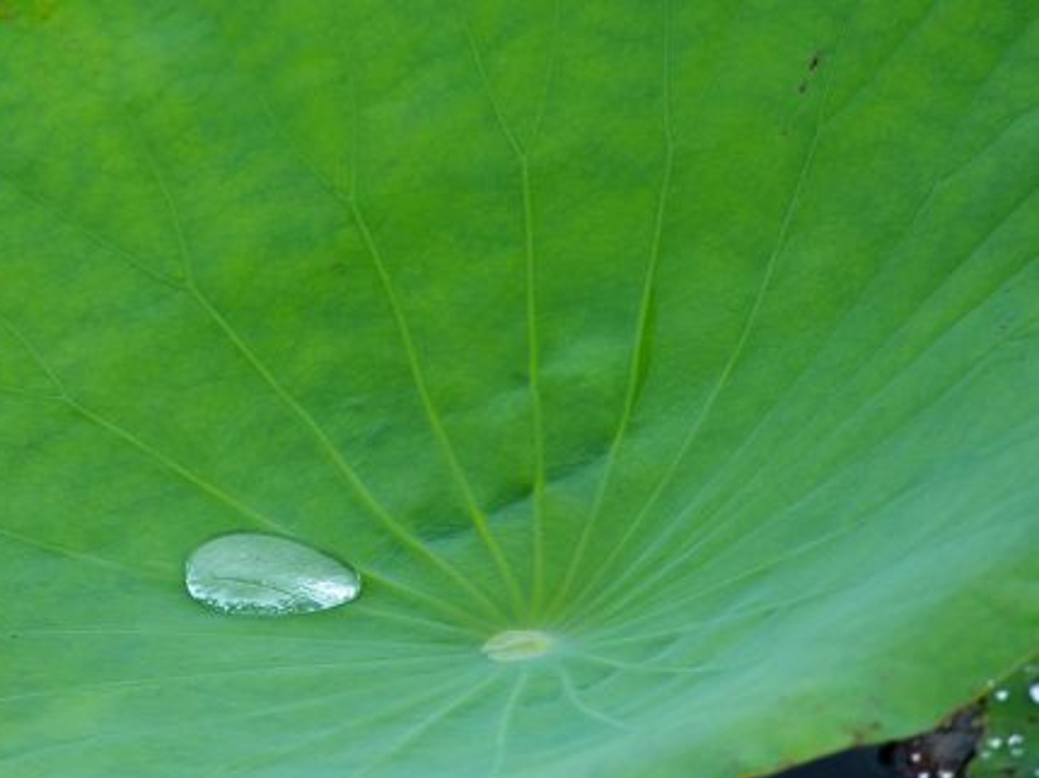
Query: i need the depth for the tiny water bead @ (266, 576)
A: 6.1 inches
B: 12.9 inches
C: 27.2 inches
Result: C: 27.2 inches
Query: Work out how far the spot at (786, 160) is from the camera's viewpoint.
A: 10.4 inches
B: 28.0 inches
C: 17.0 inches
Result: B: 28.0 inches
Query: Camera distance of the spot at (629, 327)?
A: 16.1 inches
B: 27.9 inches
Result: B: 27.9 inches
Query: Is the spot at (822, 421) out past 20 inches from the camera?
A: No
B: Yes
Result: B: Yes
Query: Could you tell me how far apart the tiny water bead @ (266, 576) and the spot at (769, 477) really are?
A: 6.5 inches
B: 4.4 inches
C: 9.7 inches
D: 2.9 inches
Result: B: 4.4 inches
